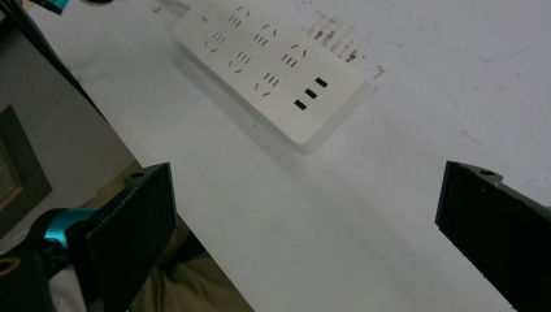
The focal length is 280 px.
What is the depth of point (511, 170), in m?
0.22
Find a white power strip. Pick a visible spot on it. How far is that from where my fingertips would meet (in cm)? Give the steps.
Where the fingertips would meet: at (297, 172), depth ~ 11.2 cm
White power strip: at (299, 86), depth ~ 26.1 cm
Forward = object depth - fingertip depth = 26.1 - 11.2 = 14.9 cm
Right of the fingertips ~ 1.4 cm
Down from the fingertips ~ -7.0 cm
Distance = sqrt(forward**2 + right**2 + down**2) = sqrt(14.9**2 + 1.4**2 + (-7.0)**2) = 16.5 cm
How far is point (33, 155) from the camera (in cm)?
140.2
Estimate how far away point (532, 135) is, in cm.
22.6
